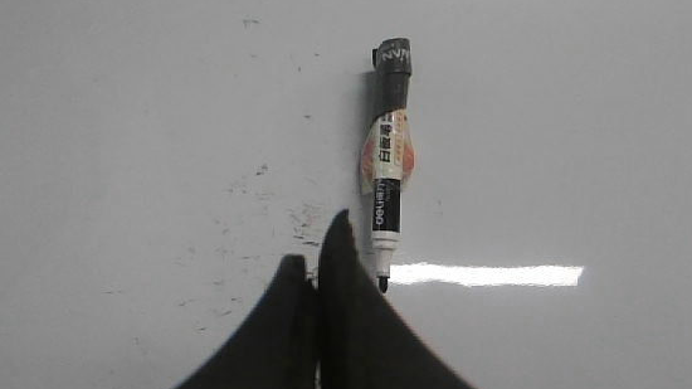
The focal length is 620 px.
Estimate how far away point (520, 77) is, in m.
0.362
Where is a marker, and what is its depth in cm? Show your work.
Position in the image: (388, 156)
Opposite edges: (387, 40), (387, 282)
Span in pixels = 282 - 40 = 242 px
Actual span ≈ 13.1 cm
Depth = focal length · actual span / span in pixels = 620 · 13.1 / 242 = 33.6 cm
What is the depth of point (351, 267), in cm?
10.7
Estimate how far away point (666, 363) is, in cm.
32.4
